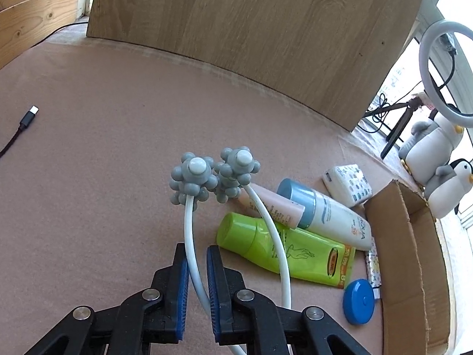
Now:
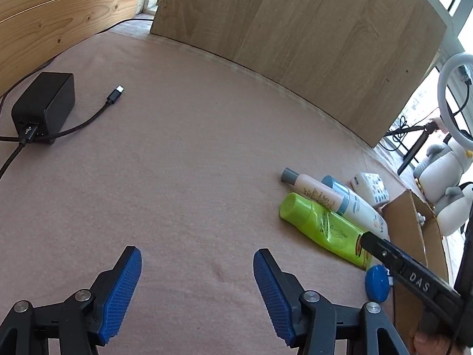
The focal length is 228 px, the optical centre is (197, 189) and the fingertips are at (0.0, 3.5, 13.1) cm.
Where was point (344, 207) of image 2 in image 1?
[307, 219]
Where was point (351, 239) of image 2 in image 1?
[320, 256]
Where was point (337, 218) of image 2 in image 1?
[299, 234]
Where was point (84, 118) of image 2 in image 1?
out of view
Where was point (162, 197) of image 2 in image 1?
[64, 235]
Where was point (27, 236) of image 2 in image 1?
out of view
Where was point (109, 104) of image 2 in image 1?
[22, 130]
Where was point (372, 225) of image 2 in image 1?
[350, 233]
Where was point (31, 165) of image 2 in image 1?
out of view
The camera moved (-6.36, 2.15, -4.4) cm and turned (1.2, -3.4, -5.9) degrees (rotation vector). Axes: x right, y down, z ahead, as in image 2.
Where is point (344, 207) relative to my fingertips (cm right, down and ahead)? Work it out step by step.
Match in image 1: (307, 219)
Lens distortion: noticeable, but triangulation still works here
With the camera's turn undone = (307, 219) rotated by (-1.2, 3.4, 5.9) degrees = (321, 237)
Disparity in y = 237 - 207 = 30 px
Pixels from centre = 237 - 189 = 48 px
Depth = (focal length * move down - pixels from centre * move ahead) / disparity = (228 * 2.15 - 48 * (-4.4)) / 30 = (490.2 - (-211.2)) / 30 = 701.4 / 30 = 23.4 cm
Right of the camera ~ 17.8 cm
Down from the camera ~ 2.1 cm
From the fingertips = (right, down, depth) - fingertips = (17.8, 2.1, 23.4) - (0.0, 3.5, 13.1) = (17.8, -1.4, 10.3) cm
Is that point where the fingertips would close? no
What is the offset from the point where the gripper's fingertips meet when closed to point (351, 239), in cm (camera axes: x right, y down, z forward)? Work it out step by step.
Match in image 1: (320, 256)
Lens distortion: noticeable, but triangulation still works here
With the camera's turn undone = (320, 256) rotated by (-1.2, 3.4, 5.9) degrees = (331, 277)
Disparity in y = 277 - 239 = 38 px
Pixels from centre = 277 - 189 = 88 px
Depth = (focal length * move down - pixels from centre * move ahead) / disparity = (228 * 2.15 - 88 * (-4.4)) / 38 = (490.2 - (-387.2)) / 38 = 877.4 / 38 = 23.1 cm
Right of the camera ~ 19.2 cm
Down from the camera ~ 6.1 cm
From the fingertips = (right, down, depth) - fingertips = (19.2, 6.1, 23.1) - (0.0, 3.5, 13.1) = (19.2, 2.6, 10.0) cm
Is that point where the fingertips would close? no
